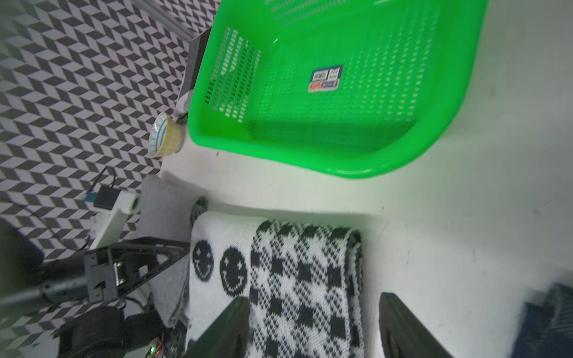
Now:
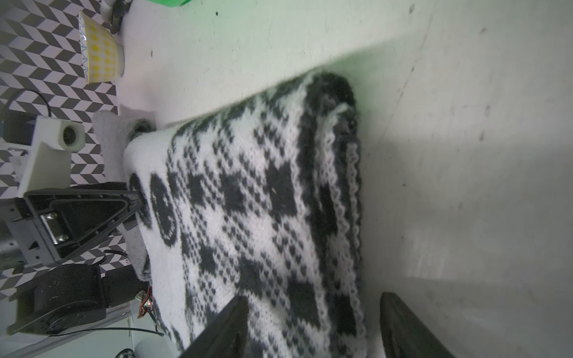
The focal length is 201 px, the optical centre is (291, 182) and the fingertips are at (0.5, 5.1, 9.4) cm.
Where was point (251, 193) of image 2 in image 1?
[317, 274]
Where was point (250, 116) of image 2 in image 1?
[318, 240]
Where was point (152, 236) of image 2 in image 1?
[206, 287]
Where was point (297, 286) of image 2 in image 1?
[335, 319]
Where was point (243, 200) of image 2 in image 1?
[311, 276]
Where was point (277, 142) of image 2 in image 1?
[334, 257]
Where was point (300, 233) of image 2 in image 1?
[341, 294]
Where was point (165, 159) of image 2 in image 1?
[251, 243]
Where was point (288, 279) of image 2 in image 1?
[331, 316]
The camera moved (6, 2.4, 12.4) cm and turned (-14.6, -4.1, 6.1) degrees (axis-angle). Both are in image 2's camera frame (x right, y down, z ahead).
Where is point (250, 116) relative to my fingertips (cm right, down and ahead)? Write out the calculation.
In image 1: (318, 240)
Lens distortion: small
Corrected for the turn = (318, 240) rotated by (14.6, 4.1, -6.1) degrees = (335, 184)
Disparity in x = 335 - 250 = 85 px
Pixels from centre = 335 - 291 = 44 px
Depth = (focal length * move right - pixels from centre * move ahead) / disparity = (201 * 6 - 44 * 12.4) / 85 = (1206 - 545.6) / 85 = 660.4 / 85 = 7.8 cm
Right of the camera ~ -1.6 cm
Down from the camera ~ -2.4 cm
Offset = (right, down, depth) - fingertips = (-1.6, -2.4, 7.8) - (0.5, 5.1, 9.4) = (-2.1, -7.5, -1.6) cm
Between the fingers? no
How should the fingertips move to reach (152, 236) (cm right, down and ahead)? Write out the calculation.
In image 1: (206, 287)
Lens distortion: small
Corrected for the turn = (206, 287) rotated by (14.6, 4.1, -6.1) degrees = (237, 233)
Disparity in x = 237 - 152 = 85 px
Pixels from centre = 237 - 291 = -54 px
Depth = (focal length * move right - pixels from centre * move ahead) / disparity = (201 * 6 - (-54) * 12.4) / 85 = (1206 - (-669.6)) / 85 = 1875.6 / 85 = 22.1 cm
Right of the camera ~ -15.4 cm
Down from the camera ~ 5.5 cm
Offset = (right, down, depth) - fingertips = (-15.4, 5.5, 22.1) - (0.5, 5.1, 9.4) = (-15.9, 0.4, 12.7) cm
Between the fingers? no
